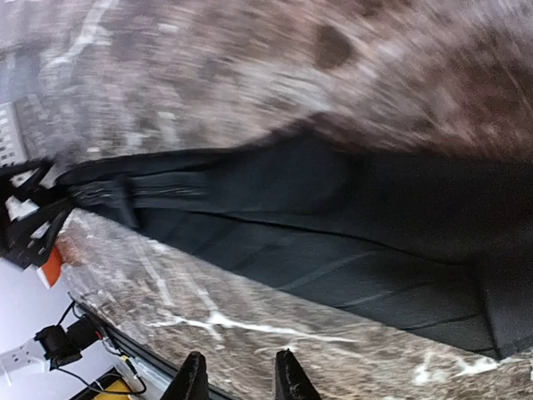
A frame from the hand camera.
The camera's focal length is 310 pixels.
Give me the fingertip distance to the black fabric at (412, 244). Round it.
Answer:
7 centimeters
